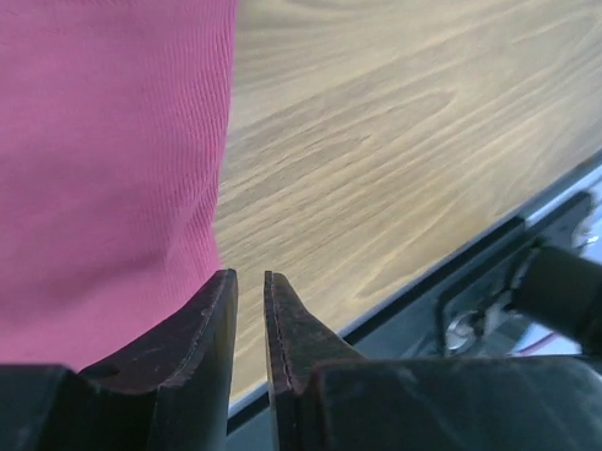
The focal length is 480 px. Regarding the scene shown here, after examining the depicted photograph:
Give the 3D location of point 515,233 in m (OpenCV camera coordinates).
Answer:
(0.165, 0.006, 0.381)

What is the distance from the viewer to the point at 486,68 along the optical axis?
0.932 ft

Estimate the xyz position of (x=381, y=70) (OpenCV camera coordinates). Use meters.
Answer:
(0.039, -0.075, 0.234)

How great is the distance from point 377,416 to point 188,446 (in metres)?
0.048

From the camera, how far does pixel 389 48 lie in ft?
0.762

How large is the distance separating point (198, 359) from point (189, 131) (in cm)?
9.0

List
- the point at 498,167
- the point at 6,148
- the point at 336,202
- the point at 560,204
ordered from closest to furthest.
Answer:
the point at 6,148, the point at 336,202, the point at 498,167, the point at 560,204

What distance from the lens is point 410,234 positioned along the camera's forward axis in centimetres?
29.8

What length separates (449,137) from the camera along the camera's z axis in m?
0.287

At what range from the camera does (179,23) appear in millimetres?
138

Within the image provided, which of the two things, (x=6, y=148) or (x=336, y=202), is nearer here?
(x=6, y=148)

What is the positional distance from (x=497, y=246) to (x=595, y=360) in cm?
9.7

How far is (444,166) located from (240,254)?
0.470ft

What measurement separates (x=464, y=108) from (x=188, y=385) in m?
0.259

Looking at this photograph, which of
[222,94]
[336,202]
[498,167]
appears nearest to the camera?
[222,94]

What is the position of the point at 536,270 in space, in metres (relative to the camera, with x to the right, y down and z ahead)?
(0.179, 0.034, 0.377)

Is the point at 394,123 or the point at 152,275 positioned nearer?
the point at 152,275

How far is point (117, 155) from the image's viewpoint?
5.51 inches

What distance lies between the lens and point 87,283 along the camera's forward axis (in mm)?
150

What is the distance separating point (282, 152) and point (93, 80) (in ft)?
0.326

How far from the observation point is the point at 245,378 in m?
0.254

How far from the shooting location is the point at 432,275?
1.104 ft

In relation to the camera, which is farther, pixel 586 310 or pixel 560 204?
pixel 560 204
